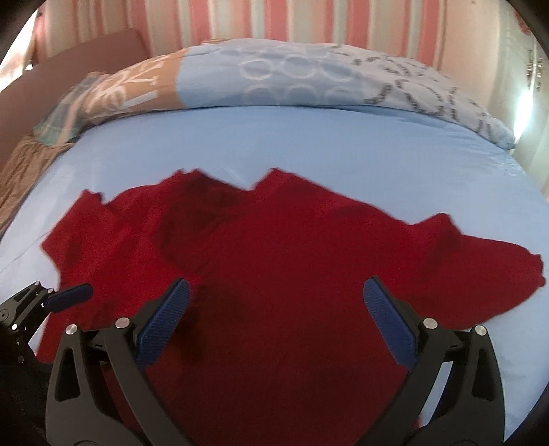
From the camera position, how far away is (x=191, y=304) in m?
0.16

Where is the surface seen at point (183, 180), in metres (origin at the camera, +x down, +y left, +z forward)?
(-0.044, 0.103, 0.222)

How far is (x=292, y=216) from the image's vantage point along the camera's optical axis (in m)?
0.22

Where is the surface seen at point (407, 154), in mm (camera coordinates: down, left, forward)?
(-123, -253, 333)

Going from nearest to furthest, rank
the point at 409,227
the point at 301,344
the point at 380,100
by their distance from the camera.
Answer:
the point at 301,344, the point at 409,227, the point at 380,100

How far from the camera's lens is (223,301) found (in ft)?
0.54

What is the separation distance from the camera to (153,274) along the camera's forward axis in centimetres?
17.3

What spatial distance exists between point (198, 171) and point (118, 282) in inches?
6.09

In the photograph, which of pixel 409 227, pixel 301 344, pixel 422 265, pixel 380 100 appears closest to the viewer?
pixel 301 344

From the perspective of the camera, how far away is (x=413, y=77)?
1.499 feet

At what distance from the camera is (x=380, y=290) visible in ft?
0.30

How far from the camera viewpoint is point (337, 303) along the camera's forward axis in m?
0.16

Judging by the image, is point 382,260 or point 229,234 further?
point 229,234

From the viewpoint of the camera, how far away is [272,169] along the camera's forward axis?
270 mm

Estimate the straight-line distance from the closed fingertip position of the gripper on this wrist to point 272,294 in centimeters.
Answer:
4.5

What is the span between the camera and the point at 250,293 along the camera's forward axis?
0.552 ft

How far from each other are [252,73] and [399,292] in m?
0.55

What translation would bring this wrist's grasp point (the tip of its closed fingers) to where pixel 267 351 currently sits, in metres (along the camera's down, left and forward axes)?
(0.063, 0.006, 0.008)

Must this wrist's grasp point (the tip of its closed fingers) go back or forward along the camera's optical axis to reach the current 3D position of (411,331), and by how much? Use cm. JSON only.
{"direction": "back", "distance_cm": 6.8}

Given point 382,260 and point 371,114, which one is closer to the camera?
point 382,260

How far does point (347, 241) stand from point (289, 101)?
424mm

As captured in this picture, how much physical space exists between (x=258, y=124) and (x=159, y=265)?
344 millimetres

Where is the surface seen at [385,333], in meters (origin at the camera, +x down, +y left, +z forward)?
(0.055, -0.053, 0.080)

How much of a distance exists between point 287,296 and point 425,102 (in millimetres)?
614

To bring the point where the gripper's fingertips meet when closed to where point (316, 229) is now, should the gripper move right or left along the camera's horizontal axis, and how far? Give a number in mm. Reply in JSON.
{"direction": "right", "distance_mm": 42}

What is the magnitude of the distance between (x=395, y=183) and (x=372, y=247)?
14.4 cm

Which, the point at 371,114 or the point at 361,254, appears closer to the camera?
the point at 361,254
